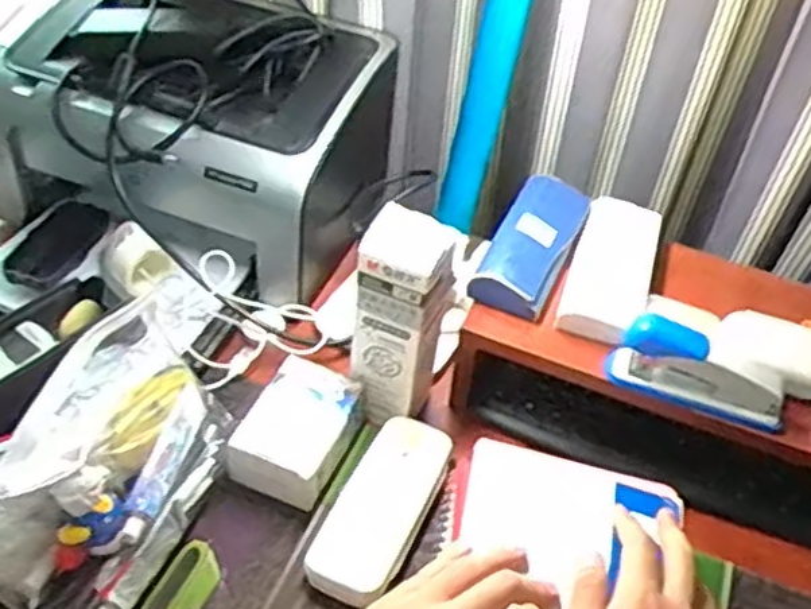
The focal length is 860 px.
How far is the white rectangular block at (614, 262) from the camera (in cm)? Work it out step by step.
Endpoints: (630, 202), (591, 339)
True span ≈ 12.1 cm
Span in the image = √((630 − 591)² + (339 − 202)²) = 142 px
Depth = focal length × true span / span in the image = 860 × 12.1 / 142 = 73.3 cm
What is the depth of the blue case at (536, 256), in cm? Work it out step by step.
Endpoints: (563, 181), (498, 310)
True span ≈ 12.3 cm
Span in the image = √((563 − 498)² + (310 − 181)²) = 144 px
Depth = focal length × true span / span in the image = 860 × 12.3 / 144 = 73.5 cm
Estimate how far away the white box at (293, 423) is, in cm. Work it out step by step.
Endpoints: (329, 369), (256, 491)
True span ≈ 11.1 cm
Span in the image = √((329 − 256)² + (491 − 369)²) = 142 px
Depth = focal length × true span / span in the image = 860 × 11.1 / 142 = 67.2 cm
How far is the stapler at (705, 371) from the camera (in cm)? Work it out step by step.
Endpoints: (608, 354), (782, 412)
True span ≈ 13.5 cm
Span in the image = √((782 − 608)² + (412 − 354)²) = 183 px
Depth = focal length × true span / span in the image = 860 × 13.5 / 183 = 63.4 cm
